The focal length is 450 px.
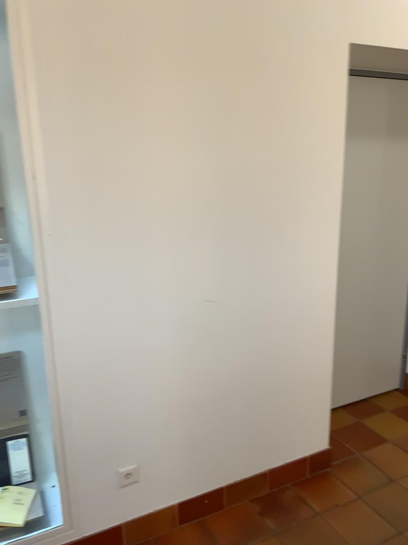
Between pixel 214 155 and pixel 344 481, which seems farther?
pixel 344 481

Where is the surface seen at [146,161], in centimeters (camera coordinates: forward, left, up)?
(169, 21, 39)

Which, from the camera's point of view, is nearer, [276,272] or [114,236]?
[114,236]

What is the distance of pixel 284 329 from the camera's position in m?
2.16

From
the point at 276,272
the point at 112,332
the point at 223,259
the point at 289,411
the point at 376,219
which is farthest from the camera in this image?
the point at 376,219

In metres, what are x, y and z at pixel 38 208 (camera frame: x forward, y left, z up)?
(1.53, 0.56, 0.20)

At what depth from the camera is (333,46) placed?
199 centimetres

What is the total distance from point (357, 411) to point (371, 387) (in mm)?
276

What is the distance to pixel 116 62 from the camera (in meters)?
1.57

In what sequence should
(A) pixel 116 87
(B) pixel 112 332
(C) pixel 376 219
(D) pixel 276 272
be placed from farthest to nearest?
(C) pixel 376 219, (D) pixel 276 272, (B) pixel 112 332, (A) pixel 116 87

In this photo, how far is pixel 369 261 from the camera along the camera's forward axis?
9.52 feet

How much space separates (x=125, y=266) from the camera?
1730 millimetres

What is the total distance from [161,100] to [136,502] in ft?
5.48

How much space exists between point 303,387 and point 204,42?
1650 millimetres

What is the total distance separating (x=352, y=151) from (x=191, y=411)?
1786mm

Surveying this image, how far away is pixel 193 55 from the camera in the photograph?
169 cm

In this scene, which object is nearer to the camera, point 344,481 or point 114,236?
point 114,236

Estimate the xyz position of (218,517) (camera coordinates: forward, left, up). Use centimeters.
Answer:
(209, -7, -116)

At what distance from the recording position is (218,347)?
200 centimetres

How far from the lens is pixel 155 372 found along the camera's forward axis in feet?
6.17

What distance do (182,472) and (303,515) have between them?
60 centimetres

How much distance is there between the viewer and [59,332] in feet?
5.45

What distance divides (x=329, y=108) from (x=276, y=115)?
29cm
